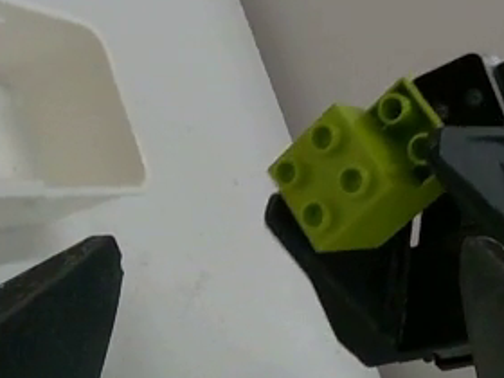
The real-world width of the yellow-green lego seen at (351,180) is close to 5.2 centimetres.
